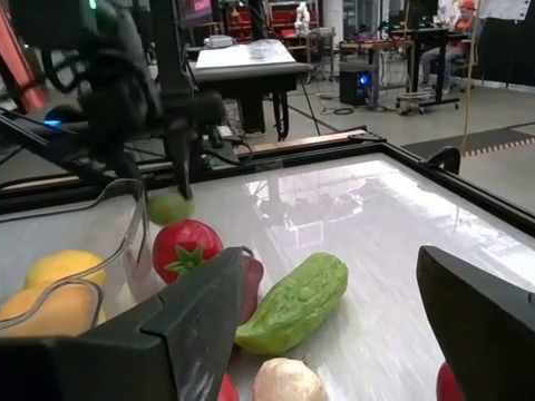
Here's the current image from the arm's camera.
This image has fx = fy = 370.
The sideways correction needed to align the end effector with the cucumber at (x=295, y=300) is 1.0cm to the left.
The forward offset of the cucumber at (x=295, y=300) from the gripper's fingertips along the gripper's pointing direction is 12.7cm.
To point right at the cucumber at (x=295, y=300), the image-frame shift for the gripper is down.
